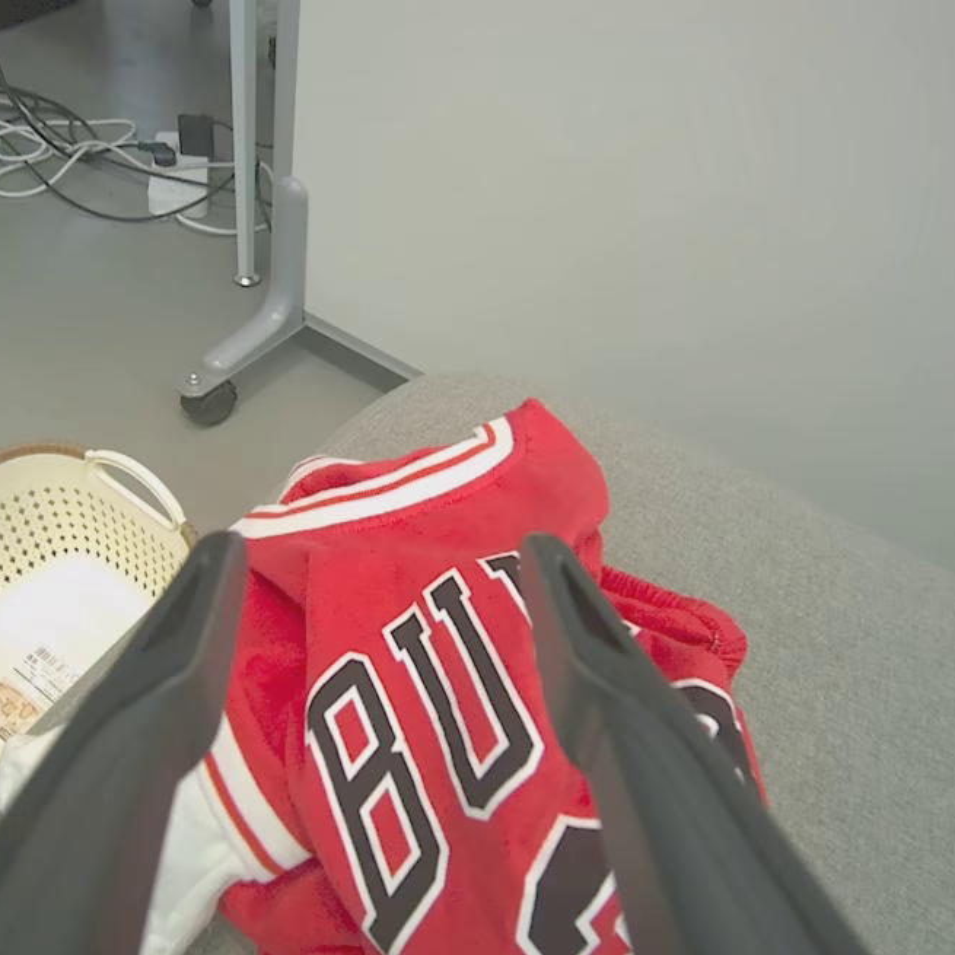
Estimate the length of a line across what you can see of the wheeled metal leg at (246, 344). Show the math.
Real span ≈ 27.9 cm
Edge pixels: (207, 425), (305, 225)
Apparent span = √((305 − 207)² + (425 − 225)²) = 223 px
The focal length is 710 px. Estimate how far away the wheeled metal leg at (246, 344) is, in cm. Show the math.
Depth = focal length × real span / apparent span = 710 × 27.9 / 223 = 88.8 cm
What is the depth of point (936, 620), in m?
0.355
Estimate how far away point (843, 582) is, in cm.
36.4
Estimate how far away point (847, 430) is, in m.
0.631
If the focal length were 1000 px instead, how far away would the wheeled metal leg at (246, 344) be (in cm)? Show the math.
Depth = focal length × real span / apparent span = 1000 × 27.9 / 223 = 125.1 cm
